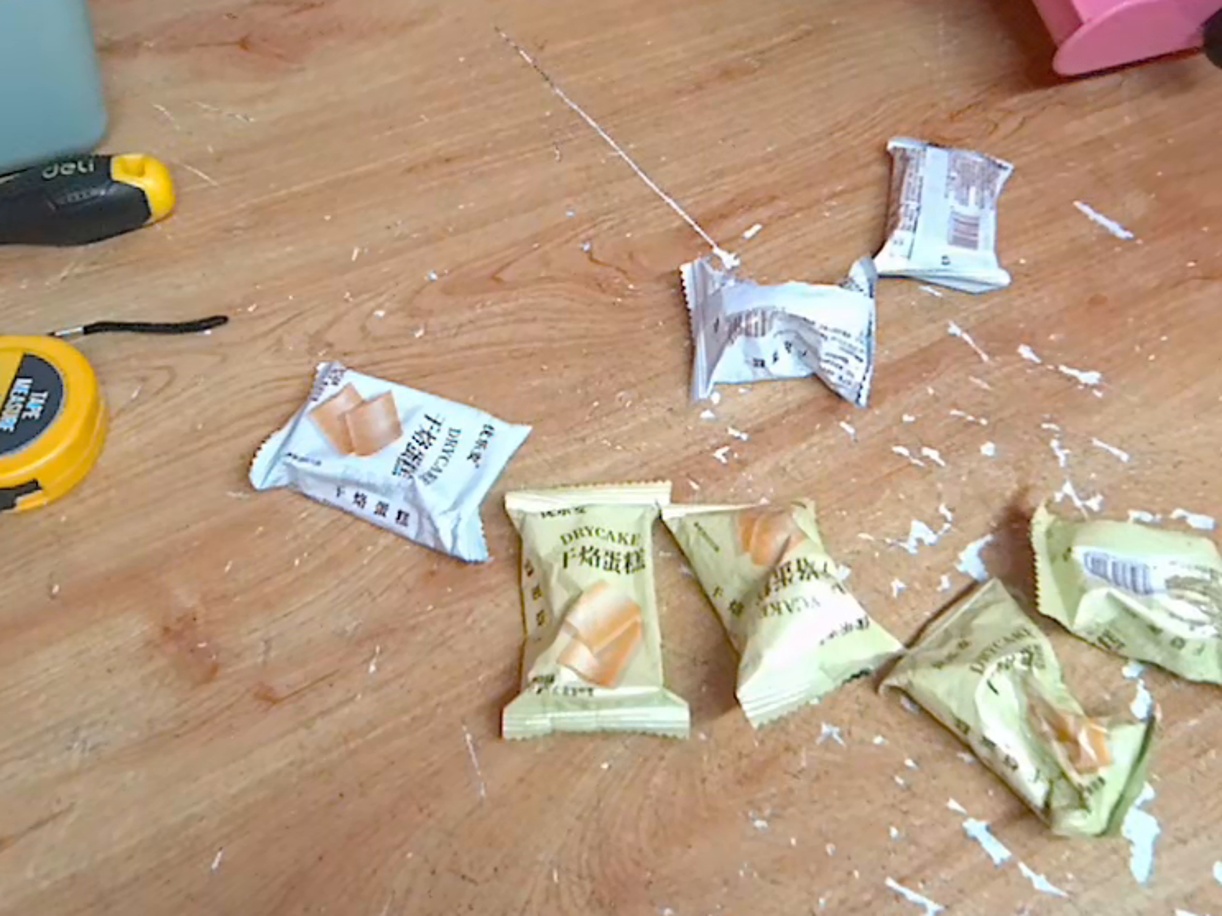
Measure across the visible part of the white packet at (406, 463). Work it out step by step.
Real size ≈ 7.4 cm
Edges: (287, 424), (489, 491)
Size in pixels = √((489 - 287)² + (491 - 424)²) = 213 px
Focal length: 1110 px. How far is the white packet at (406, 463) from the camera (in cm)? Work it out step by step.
Distance from the camera = focal length · real size / size in pixels = 1110 · 7.4 / 213 = 38.6 cm
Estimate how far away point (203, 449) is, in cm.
38.0
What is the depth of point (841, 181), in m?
0.48
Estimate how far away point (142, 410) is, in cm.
38.8
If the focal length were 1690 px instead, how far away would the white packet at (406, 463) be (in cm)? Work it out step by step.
Distance from the camera = focal length · real size / size in pixels = 1690 · 7.4 / 213 = 58.7 cm
